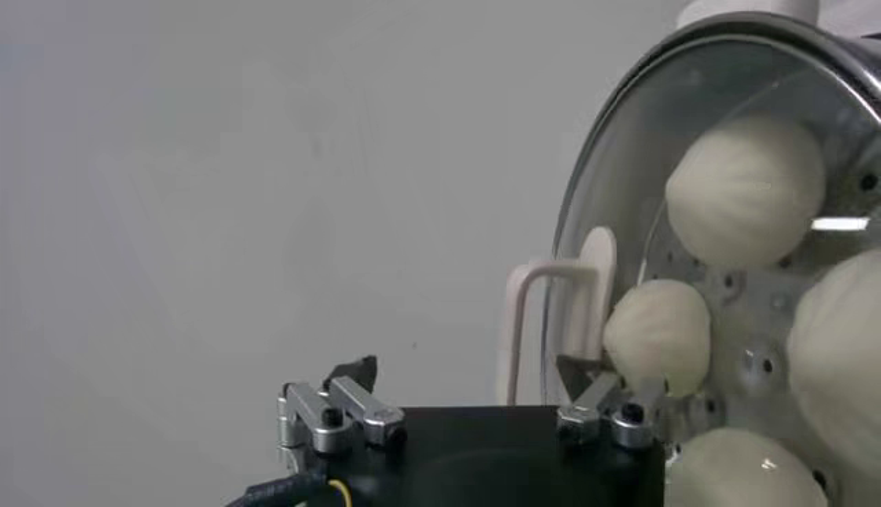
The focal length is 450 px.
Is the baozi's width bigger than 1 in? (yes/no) Yes.
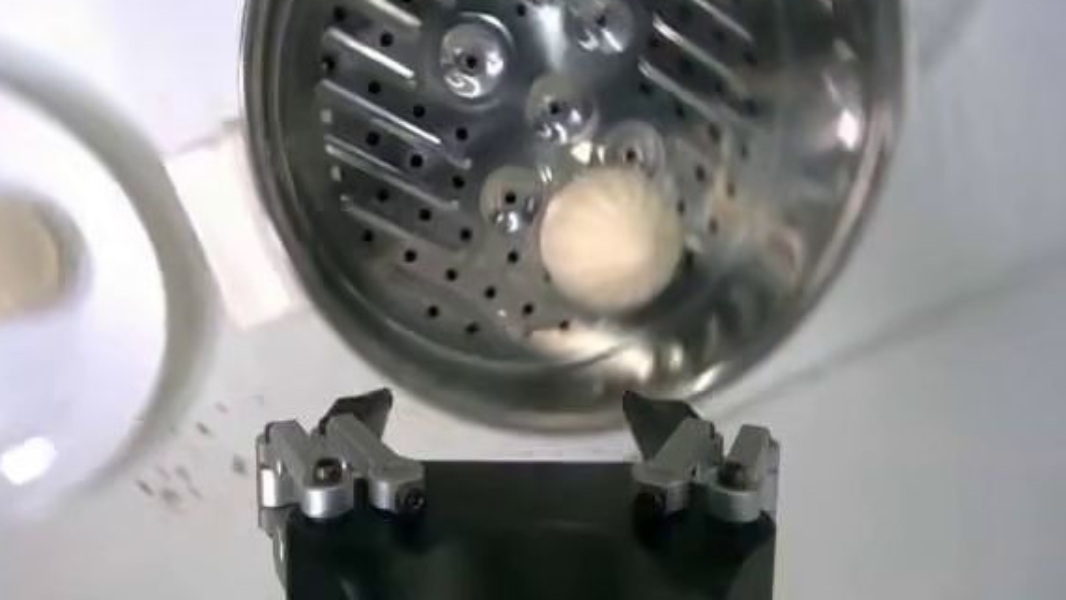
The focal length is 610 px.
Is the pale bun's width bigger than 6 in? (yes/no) No.
